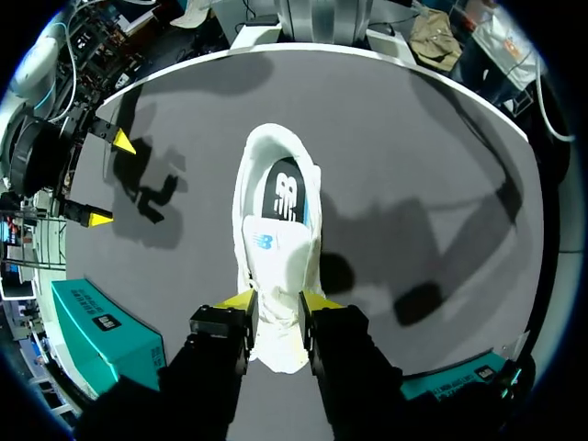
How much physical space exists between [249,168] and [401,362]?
0.371 m

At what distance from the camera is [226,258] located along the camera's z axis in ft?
0.880

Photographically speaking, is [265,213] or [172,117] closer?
[265,213]

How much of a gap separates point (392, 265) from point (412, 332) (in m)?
0.124

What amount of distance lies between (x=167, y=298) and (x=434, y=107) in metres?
0.613

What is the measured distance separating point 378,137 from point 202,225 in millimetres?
304

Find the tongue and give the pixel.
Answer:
(271, 243)

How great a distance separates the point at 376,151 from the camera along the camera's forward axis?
0.257 m

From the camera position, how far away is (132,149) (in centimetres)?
16.8

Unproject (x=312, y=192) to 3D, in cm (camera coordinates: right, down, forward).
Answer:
(2.3, -2.4, 17.1)

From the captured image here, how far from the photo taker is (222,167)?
0.929 ft

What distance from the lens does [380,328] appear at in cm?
23.1

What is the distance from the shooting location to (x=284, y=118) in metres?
0.279

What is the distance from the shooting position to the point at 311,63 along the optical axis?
287 millimetres

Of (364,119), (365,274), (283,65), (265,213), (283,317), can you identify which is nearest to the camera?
(283,317)

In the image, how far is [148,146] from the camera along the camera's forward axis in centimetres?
31.4

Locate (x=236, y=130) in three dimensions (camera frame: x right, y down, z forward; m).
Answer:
(-0.083, -0.147, 0.287)

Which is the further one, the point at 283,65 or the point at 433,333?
the point at 283,65
